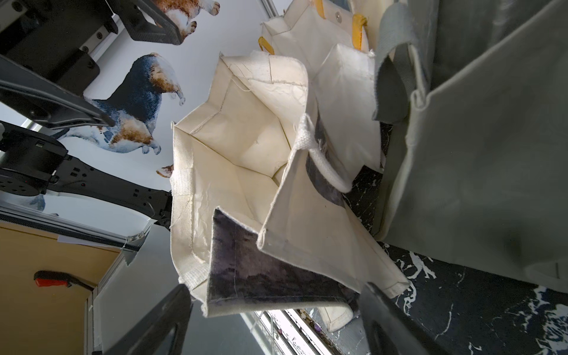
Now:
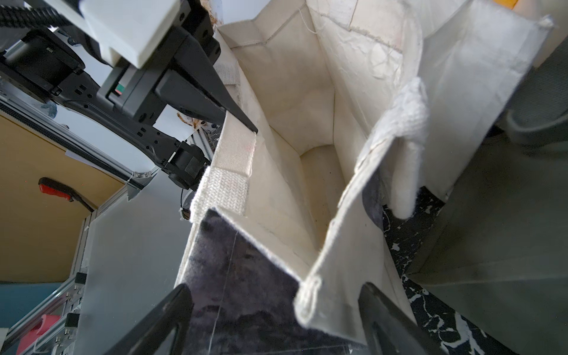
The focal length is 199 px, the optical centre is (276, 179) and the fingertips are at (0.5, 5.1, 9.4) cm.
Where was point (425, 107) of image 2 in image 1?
[306, 131]
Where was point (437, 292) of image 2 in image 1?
[393, 241]
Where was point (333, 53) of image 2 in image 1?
[267, 99]
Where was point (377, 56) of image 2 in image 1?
[297, 93]
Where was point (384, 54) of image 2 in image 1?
[301, 91]
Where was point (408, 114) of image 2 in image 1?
[300, 136]
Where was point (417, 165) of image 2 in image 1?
[321, 159]
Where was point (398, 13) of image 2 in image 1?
[298, 67]
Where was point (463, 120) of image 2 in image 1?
[364, 112]
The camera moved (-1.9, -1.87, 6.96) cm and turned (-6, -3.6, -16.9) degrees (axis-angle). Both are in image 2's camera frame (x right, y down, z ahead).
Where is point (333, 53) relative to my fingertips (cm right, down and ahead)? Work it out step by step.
Match in image 1: (267, 99)
Lens distortion: small, but non-square pixels can throw off triangulation
Depth by eye ≈ 22.0 cm
Right of the camera ≈ 6.4 cm
Down from the camera ≈ -13.1 cm
From the fingertips = (right, down, depth) − fingertips = (6.4, -13.1, 22.0) − (0.5, 5.1, 9.4) = (5.9, -18.2, 12.6) cm
Between the fingers? no
